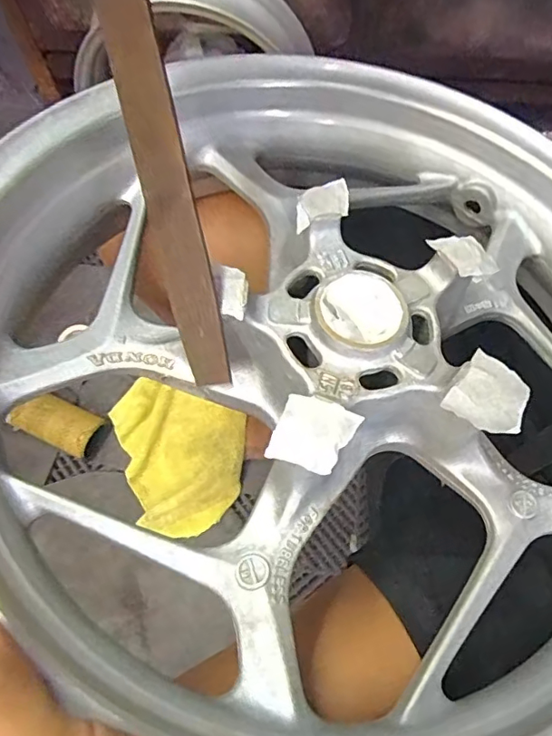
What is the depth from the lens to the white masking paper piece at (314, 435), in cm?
20.6
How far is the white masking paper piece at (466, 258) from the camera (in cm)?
25.7
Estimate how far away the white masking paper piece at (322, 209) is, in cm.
25.6
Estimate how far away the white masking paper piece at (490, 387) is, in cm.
22.4
